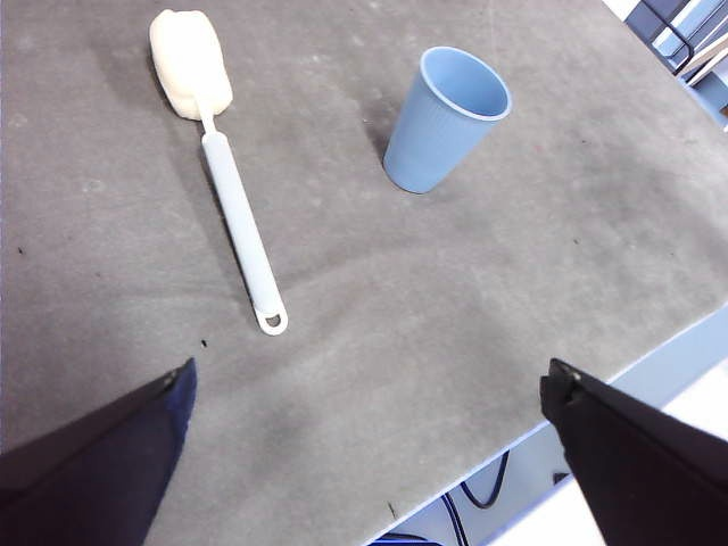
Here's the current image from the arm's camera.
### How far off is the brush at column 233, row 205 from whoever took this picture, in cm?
36.9

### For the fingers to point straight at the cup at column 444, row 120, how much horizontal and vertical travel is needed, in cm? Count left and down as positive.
[-5.6, -4.3]

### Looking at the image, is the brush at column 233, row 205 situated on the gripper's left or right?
left

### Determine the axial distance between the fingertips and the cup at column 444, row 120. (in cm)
30.3

